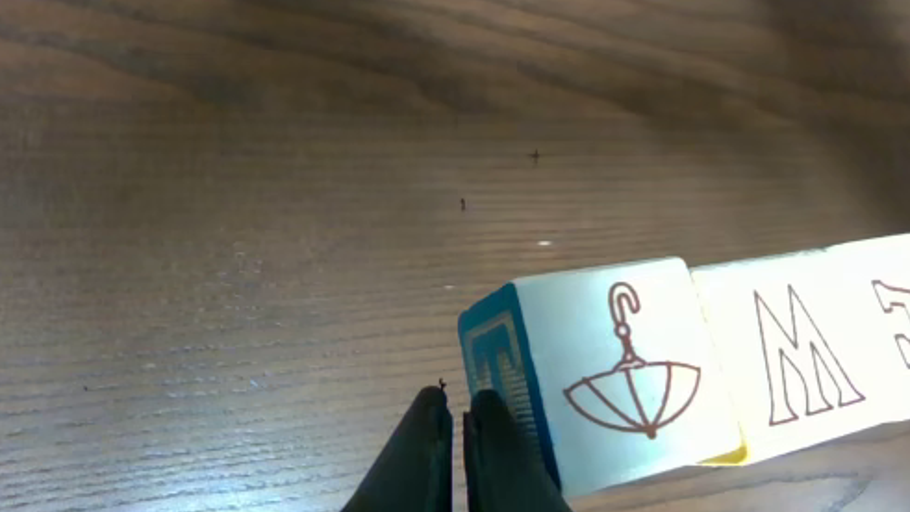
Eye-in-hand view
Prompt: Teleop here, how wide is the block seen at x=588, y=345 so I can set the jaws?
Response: It measures about 3.3 cm.

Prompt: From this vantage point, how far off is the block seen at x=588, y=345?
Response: I'd estimate 8.8 cm.

